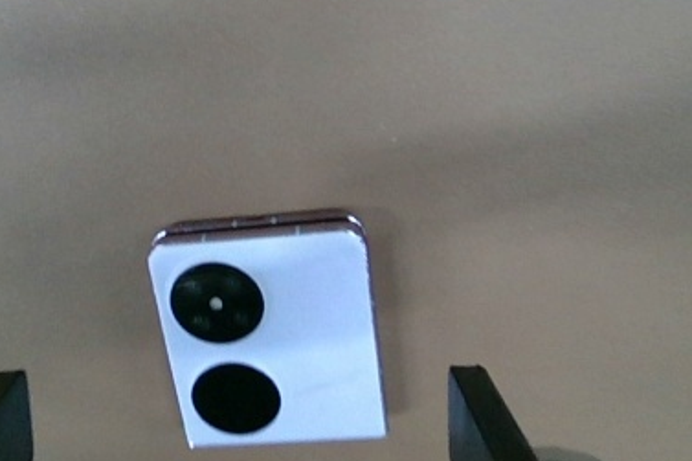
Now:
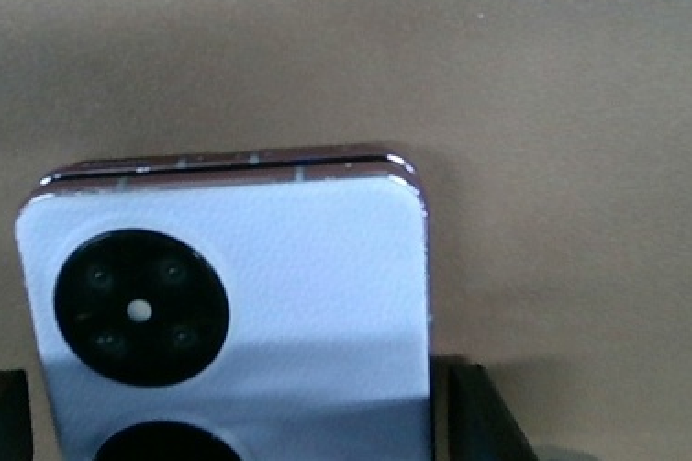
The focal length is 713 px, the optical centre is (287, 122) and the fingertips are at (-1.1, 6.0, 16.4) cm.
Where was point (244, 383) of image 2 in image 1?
[273, 342]
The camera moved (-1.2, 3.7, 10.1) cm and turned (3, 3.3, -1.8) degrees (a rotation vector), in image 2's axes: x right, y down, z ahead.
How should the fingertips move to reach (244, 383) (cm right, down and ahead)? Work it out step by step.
Same point in image 1: (273, 342)
Lens distortion: small, but the parallax is too slight for a reliable depth
Depth ≈ 12.6 cm
Right of the camera = (x − centre x) × depth ÷ focal length = (244 − 287) × 12.6 ÷ 713 = -0.8 cm
Down from the camera = (y − centre y) × depth ÷ focal length = (383 − 122) × 12.6 ÷ 713 = 4.6 cm
Offset = (right, down, depth) − fingertips = (-0.8, 4.6, 12.6) − (-1.1, 6.0, 16.4) = (0.3, -1.4, -3.8) cm
Between the fingers? maybe
